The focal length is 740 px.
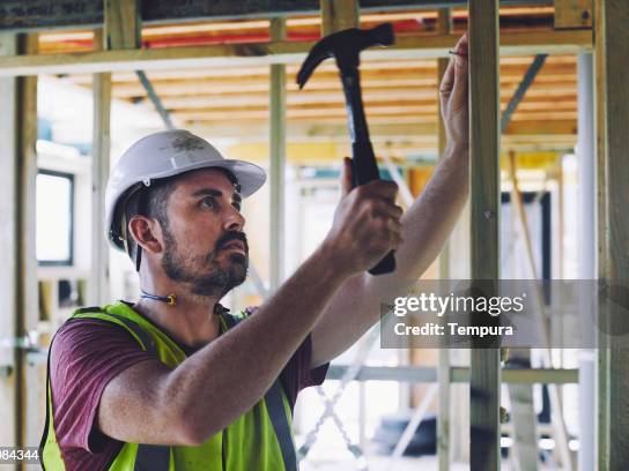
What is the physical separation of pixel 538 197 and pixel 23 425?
6.65 meters

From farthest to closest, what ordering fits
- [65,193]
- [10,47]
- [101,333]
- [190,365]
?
[65,193] → [10,47] → [101,333] → [190,365]

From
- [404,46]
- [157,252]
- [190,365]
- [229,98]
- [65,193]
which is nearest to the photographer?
[190,365]

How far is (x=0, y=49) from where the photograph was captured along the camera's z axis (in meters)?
3.33

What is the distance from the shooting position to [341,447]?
26.9 feet

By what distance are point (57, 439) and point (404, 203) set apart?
7.66m

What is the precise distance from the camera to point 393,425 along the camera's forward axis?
8.17 metres

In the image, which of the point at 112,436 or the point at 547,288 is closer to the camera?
the point at 112,436

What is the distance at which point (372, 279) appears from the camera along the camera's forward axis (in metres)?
1.80

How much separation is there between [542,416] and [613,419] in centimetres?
840

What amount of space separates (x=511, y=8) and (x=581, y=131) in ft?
3.68

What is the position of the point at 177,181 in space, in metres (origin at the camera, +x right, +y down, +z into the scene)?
(-0.33, -0.13, 1.81)

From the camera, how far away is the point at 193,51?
2597 millimetres

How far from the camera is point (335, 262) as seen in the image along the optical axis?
113 centimetres

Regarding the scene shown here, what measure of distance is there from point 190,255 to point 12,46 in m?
2.09

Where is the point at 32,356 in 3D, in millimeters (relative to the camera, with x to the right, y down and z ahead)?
(-1347, 578, 3559)

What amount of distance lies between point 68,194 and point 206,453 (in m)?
7.13

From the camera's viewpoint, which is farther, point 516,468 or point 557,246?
point 557,246

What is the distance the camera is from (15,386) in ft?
11.7

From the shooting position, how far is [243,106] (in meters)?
6.50

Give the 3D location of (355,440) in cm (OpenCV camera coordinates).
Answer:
(46, 232, 840)

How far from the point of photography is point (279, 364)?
3.94ft
